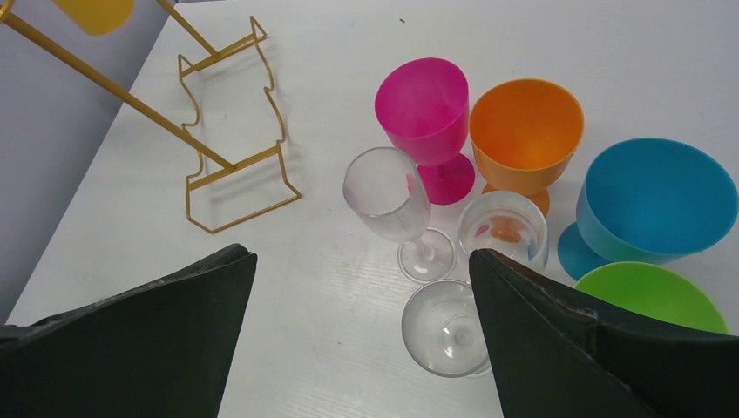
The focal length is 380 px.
Input: If the gripper visits the pink goblet near (422, 99) and then comes home, is the homeward part of the trip rightward as seen from the wrist camera?
Output: No.
Input: If the orange goblet near (527, 119) were pushed to the left in the image, would it end up nearer the photo's centre?
Output: Yes.
